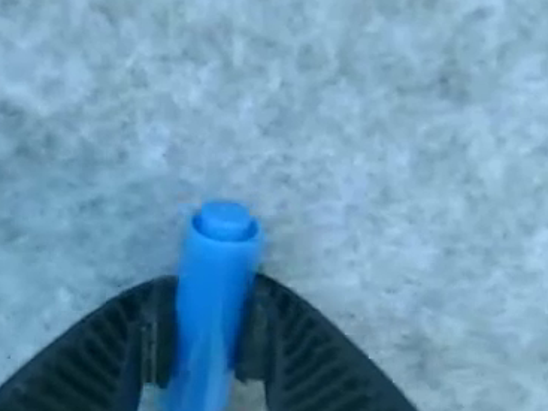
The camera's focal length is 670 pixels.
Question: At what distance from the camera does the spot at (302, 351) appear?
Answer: 10.2 cm

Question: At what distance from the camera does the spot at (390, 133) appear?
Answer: 10.6 cm

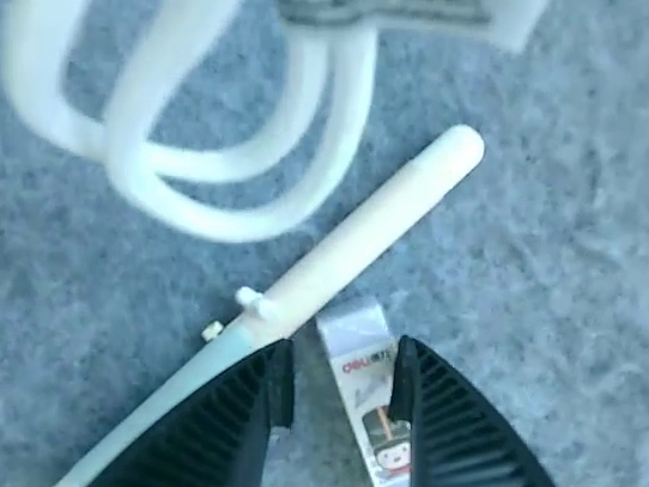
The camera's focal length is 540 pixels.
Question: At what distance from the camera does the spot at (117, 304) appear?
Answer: 13.8 cm

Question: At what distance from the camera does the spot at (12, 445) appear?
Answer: 14.0 cm

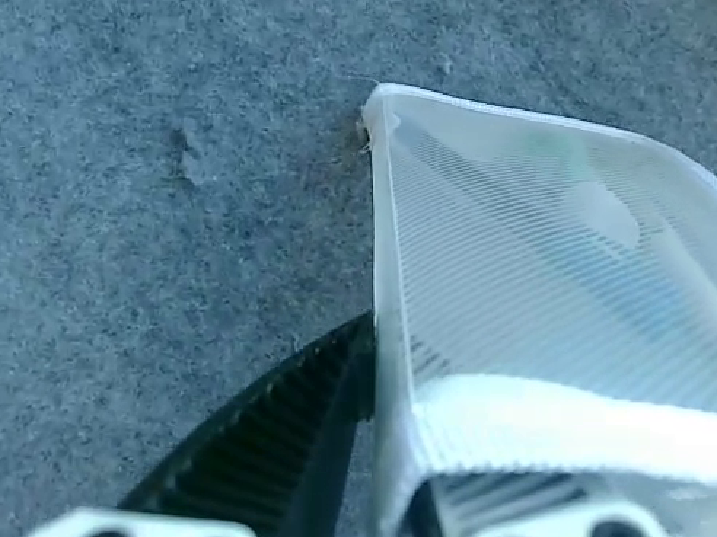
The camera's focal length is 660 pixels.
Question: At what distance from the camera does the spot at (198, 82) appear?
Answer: 28.3 cm

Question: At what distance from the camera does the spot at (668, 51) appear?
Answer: 27.8 cm

